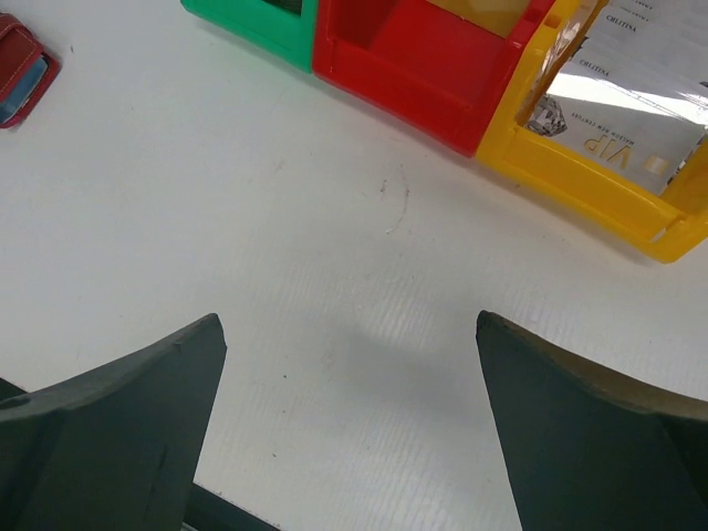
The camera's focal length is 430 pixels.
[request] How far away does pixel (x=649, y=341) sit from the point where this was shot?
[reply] around 24.6 centimeters
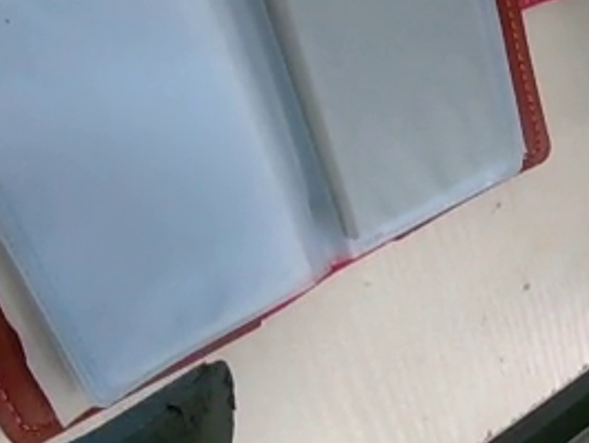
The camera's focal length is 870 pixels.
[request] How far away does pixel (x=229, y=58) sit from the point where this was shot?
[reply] around 18.8 centimeters
